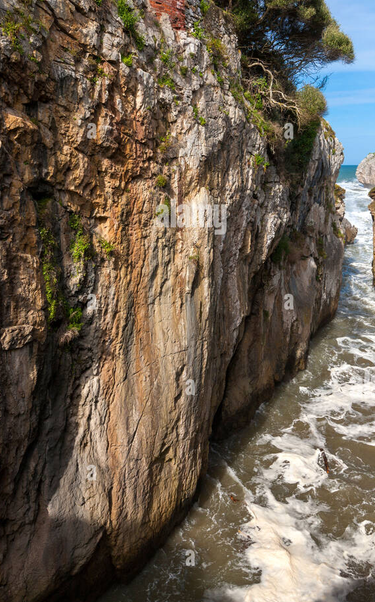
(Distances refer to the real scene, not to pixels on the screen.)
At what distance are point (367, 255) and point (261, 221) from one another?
20617mm

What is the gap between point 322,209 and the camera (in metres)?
18.4

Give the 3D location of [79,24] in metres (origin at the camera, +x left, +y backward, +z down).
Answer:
(1.93, -7.47, -4.90)

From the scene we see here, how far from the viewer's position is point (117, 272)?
27.4 feet

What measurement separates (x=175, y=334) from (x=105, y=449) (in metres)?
2.47

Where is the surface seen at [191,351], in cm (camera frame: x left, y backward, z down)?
(-9, -958, 103)

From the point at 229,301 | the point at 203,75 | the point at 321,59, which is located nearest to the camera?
the point at 203,75

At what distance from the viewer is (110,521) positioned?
28.3 feet

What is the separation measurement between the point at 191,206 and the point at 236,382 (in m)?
5.80

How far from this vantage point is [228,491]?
36.4 ft

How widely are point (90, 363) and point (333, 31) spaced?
1294 centimetres

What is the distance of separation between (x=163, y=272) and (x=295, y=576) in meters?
6.30

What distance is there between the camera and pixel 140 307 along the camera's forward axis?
8.73 metres

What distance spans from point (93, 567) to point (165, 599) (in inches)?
56.8

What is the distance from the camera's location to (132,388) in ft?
28.8

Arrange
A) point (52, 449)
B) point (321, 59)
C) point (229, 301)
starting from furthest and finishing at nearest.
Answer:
point (321, 59) → point (229, 301) → point (52, 449)

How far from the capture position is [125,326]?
8.55m

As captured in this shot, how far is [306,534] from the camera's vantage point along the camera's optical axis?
399 inches

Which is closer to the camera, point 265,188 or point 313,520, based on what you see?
point 313,520

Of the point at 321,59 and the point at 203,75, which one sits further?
the point at 321,59

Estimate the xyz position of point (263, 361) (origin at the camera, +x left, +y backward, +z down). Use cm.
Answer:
(-229, -1387, 179)

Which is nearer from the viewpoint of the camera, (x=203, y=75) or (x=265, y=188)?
(x=203, y=75)

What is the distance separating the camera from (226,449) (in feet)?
40.6
